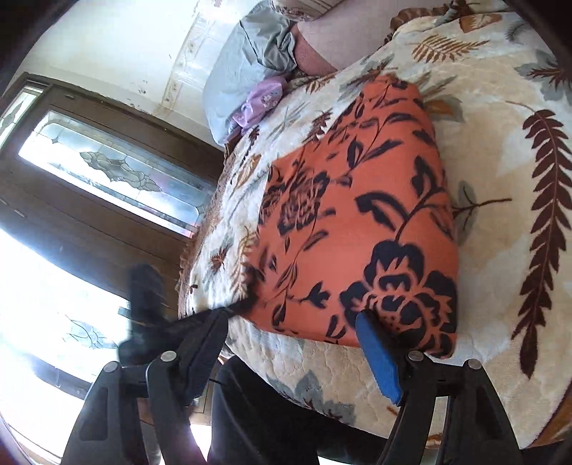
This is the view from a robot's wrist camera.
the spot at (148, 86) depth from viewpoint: 0.818 meters
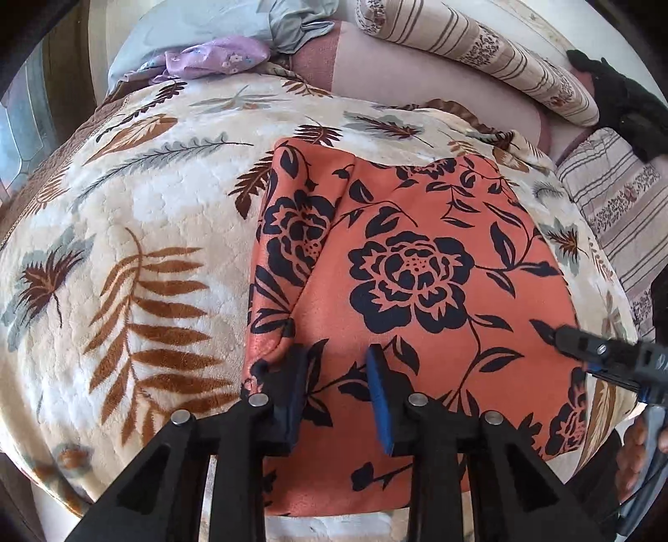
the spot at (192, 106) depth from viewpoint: 0.320 meters
